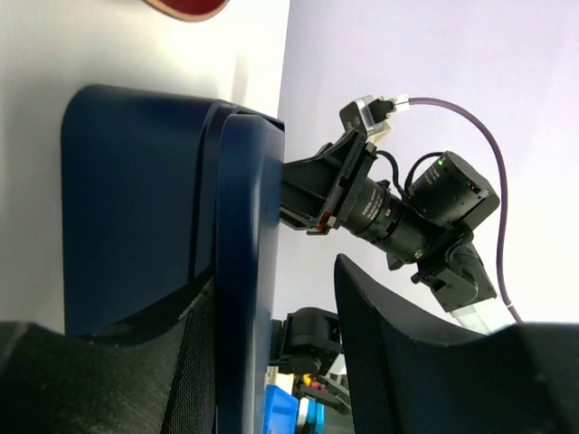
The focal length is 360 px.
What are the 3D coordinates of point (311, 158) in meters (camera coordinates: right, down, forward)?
(0.020, -0.056, 0.330)

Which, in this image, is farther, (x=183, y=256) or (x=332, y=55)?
(x=332, y=55)

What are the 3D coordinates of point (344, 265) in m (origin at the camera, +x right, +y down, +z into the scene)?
(0.019, 0.016, 0.126)

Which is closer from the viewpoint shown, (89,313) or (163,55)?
(89,313)

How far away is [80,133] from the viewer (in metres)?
0.125

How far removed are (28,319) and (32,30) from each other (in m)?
0.096

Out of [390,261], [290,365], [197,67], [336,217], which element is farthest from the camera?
[290,365]

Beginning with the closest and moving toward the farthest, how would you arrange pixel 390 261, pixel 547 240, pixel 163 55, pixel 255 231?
pixel 255 231
pixel 163 55
pixel 390 261
pixel 547 240

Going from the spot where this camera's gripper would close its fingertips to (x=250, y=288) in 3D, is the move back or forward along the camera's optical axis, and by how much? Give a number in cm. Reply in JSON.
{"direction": "back", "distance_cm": 3.8}

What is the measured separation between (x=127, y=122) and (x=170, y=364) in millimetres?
92

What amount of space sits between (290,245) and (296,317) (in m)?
0.318

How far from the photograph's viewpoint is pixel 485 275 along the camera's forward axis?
37.2 centimetres

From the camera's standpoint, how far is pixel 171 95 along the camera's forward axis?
0.453 feet

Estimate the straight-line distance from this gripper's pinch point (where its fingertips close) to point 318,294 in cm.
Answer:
72.2

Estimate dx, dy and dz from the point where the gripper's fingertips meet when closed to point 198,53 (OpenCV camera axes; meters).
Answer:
(-0.059, -0.130, 0.089)

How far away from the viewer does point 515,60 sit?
0.652m

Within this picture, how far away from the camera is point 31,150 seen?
0.376 feet

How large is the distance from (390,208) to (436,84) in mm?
454

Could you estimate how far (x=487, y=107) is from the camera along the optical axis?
2.233 ft

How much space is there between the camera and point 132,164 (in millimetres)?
125

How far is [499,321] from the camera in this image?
0.401 metres

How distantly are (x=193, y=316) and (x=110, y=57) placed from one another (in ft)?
0.399

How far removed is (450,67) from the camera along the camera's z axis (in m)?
0.671

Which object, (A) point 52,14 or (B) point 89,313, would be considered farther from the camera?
(B) point 89,313

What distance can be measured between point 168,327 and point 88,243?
8.1 cm

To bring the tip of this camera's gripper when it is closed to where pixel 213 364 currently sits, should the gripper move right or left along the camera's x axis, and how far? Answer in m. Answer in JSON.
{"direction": "left", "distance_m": 0.019}

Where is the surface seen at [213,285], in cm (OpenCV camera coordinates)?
(-2.4, 2.1, 11.1)
